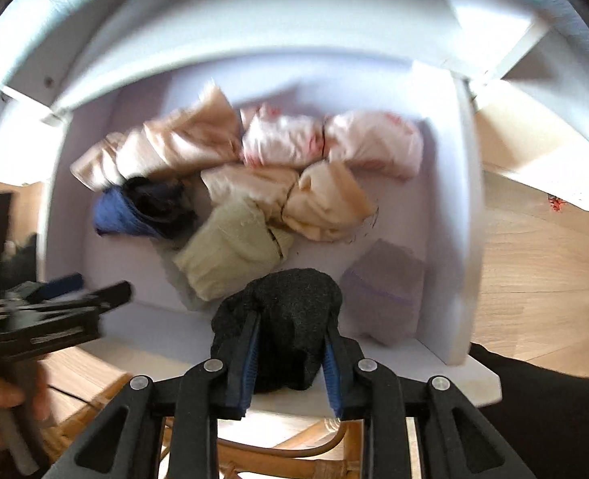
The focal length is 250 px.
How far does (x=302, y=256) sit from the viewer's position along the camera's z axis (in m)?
0.23

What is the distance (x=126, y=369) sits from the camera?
0.13 m

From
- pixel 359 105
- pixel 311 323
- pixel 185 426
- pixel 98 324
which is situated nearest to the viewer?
pixel 185 426

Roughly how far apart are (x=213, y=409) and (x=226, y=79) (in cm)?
32.3

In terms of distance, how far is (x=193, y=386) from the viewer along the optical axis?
2.27 inches

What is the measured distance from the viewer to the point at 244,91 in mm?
249

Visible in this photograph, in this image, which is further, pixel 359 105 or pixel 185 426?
pixel 359 105

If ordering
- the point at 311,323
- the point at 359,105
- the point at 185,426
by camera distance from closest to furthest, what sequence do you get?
the point at 185,426 → the point at 311,323 → the point at 359,105

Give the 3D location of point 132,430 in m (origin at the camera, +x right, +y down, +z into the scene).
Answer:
(-0.040, 0.047, 0.038)

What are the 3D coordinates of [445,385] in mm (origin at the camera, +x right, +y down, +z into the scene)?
(47, 44, 56)

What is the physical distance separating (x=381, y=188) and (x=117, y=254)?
1.065 ft

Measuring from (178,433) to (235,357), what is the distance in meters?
0.04

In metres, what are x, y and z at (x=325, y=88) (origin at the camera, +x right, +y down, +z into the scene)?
(0.035, -0.167, 0.239)

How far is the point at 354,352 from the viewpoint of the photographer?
0.269 feet

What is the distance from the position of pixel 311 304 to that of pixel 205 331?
0.15 m

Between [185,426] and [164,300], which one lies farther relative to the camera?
[164,300]

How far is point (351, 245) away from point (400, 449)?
200mm

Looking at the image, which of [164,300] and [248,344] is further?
[164,300]

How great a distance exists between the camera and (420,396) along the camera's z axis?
2.26 inches

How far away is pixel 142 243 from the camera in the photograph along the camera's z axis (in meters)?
0.26

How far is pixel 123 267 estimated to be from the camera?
0.26 m

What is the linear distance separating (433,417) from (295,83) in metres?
0.30

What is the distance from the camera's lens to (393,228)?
23.1 cm
